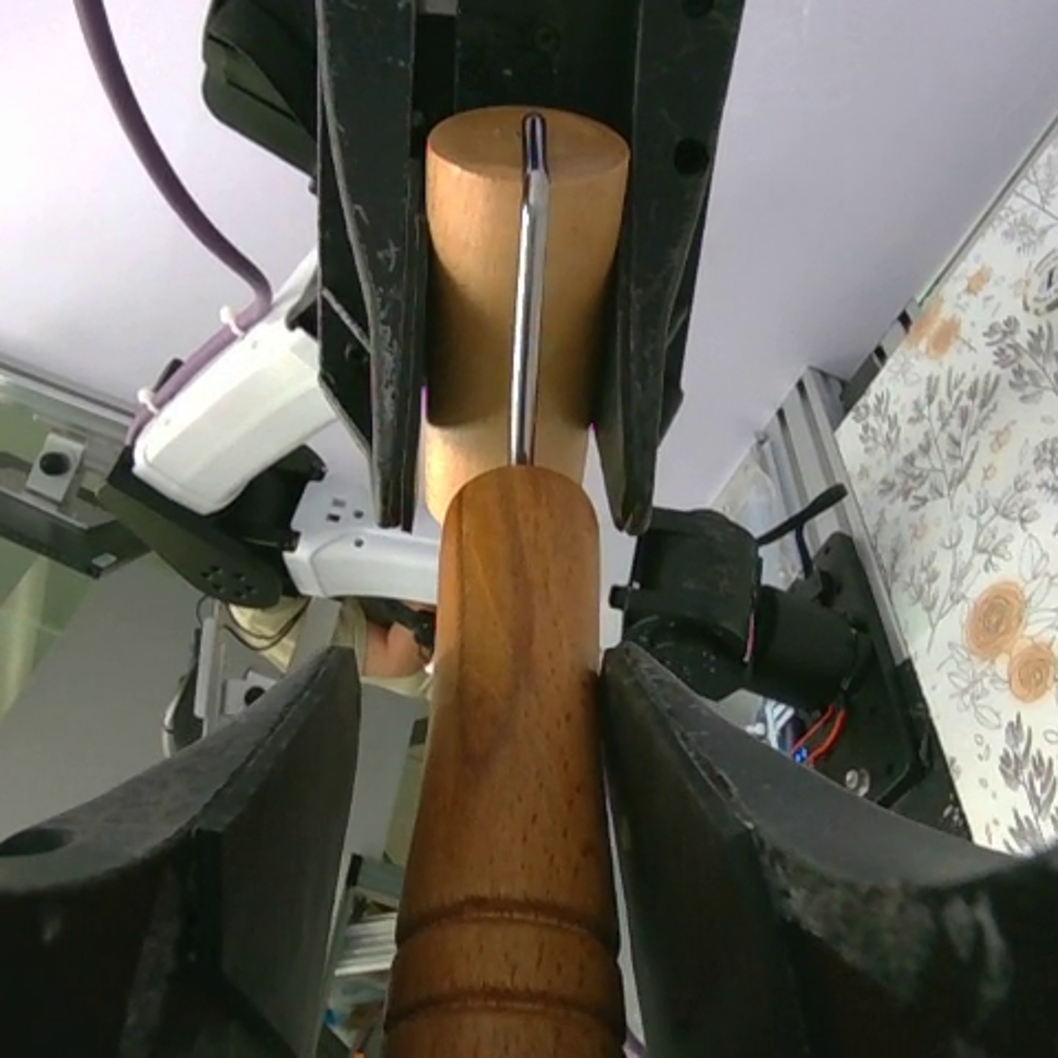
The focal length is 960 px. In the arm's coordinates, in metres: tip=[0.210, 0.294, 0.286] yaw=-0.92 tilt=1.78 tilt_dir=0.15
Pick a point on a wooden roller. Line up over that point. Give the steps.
Wooden roller: pixel (503, 981)
Spot straight below the gripper: right of the picture
Error right in the picture ≈ -0.007 m
Error up in the picture ≈ -0.057 m
Picture right, in the arm's axes = (cos(yaw), sin(yaw)) = (cos(-0.92), sin(-0.92)) = (0.606, -0.796)
Picture up, in the arm's axes = (-sin(yaw), cos(yaw)) = (0.796, 0.606)
Move = error right × picture right + error up × picture up = -0.007 × (0.606, -0.796) + (-0.057) × (0.796, 0.606) = (-0.050, -0.029) m
Target = tip + move = (0.210, 0.294) + (-0.050, -0.029) = (0.160, 0.265) m
Length of the move = √((-0.050)² + (-0.029)²) = 0.058 m
Already lined up (within 0.02 m)? 0.058 ≥ 0.02, so no
